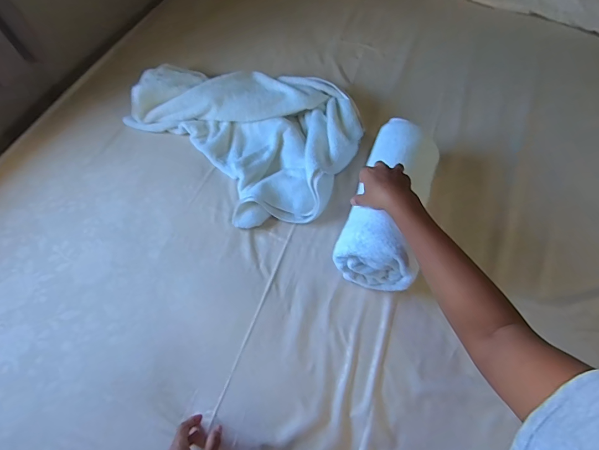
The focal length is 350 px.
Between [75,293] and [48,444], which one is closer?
[48,444]

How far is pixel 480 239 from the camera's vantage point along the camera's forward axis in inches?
26.71

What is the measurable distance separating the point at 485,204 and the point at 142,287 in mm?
680

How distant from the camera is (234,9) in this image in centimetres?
114.6

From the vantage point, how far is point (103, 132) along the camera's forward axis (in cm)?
83.4

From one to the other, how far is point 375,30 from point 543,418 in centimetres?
110.7

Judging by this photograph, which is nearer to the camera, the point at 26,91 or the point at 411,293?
the point at 411,293

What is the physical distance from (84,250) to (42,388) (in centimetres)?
24.1

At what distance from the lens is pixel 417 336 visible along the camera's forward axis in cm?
57.2

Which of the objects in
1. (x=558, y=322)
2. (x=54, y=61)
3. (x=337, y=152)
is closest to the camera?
(x=558, y=322)

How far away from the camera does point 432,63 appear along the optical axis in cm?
94.7

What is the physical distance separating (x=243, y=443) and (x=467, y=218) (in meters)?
0.57

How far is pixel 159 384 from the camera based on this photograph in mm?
551

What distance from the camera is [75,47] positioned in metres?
1.05

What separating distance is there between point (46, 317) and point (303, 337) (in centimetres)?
44.6

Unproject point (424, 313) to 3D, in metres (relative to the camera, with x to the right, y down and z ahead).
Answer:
(0.212, 0.149, 0.591)

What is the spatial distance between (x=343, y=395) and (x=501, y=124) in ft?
2.40

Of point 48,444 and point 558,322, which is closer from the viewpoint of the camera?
point 48,444

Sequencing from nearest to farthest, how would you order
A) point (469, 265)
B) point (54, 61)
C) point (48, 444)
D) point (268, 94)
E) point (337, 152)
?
point (469, 265) → point (48, 444) → point (337, 152) → point (268, 94) → point (54, 61)

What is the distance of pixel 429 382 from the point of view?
0.54 m

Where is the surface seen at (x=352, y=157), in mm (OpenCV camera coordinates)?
(117, -147, 764)

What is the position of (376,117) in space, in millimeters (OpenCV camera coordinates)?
(188, -264, 855)

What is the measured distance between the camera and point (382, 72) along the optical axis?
3.217 feet
